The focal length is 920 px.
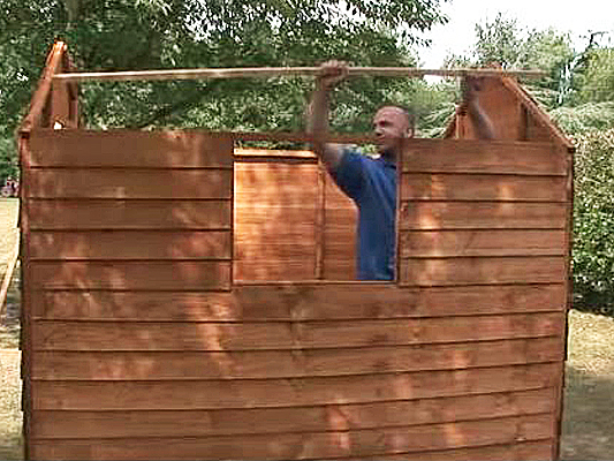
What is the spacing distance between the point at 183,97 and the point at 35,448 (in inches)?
253

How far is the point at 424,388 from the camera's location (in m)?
3.88

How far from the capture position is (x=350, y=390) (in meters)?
3.77

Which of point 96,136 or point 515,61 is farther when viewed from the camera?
point 515,61

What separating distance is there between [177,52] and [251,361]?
5730 millimetres

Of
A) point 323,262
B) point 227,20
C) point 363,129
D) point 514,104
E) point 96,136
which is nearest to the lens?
point 96,136

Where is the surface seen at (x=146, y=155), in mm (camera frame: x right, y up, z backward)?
(-605, 285, -3501)

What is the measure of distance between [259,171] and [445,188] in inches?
93.7

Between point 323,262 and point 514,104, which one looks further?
point 323,262

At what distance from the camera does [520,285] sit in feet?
13.1

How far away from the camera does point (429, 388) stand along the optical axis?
3885 millimetres

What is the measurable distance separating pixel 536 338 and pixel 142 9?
569cm

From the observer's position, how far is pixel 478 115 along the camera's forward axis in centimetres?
440

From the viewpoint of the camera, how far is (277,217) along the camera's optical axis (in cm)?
599

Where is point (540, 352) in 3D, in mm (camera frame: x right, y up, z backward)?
(1030, -535, -4060)

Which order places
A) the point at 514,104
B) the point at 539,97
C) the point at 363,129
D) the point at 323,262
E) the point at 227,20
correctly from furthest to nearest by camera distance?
the point at 539,97 > the point at 363,129 > the point at 227,20 > the point at 323,262 > the point at 514,104

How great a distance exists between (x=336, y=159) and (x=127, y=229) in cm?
89

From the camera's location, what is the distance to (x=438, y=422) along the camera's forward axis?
155 inches

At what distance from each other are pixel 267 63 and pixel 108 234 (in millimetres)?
5866

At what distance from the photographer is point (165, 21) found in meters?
8.93

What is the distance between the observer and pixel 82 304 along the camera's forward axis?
3548 millimetres

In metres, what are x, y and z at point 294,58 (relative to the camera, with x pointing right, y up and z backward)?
(-0.13, 1.72, -9.22)

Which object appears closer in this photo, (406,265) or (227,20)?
(406,265)
